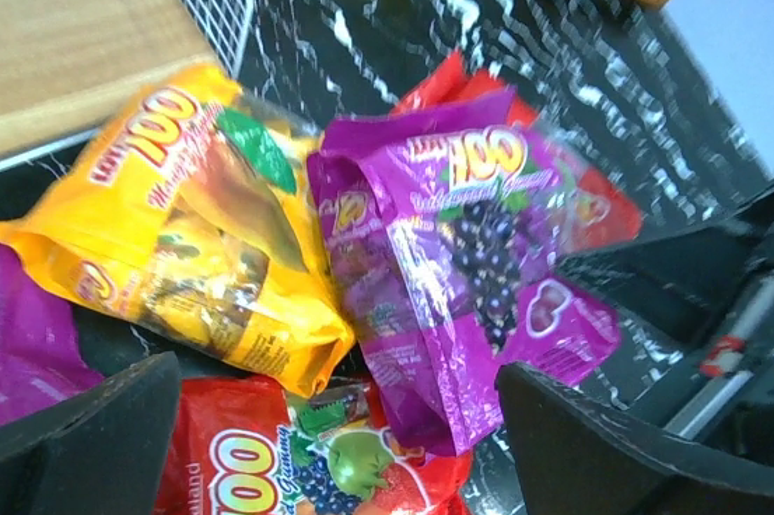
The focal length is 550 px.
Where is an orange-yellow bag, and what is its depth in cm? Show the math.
Position in the image: (177, 228)
Opposite edges: (87, 148), (345, 322)
Apparent size = sqrt((345 - 87)**2 + (322 - 148)**2) = 311 px
Real size ~ 14.4 cm
Depth = focal length * real size / apparent size = 550 * 14.4 / 311 = 25.5 cm
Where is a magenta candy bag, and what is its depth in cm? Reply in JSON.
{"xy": [445, 200], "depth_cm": 26.9}
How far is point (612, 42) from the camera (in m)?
0.52
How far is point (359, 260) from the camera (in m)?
0.26
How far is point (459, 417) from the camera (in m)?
0.25
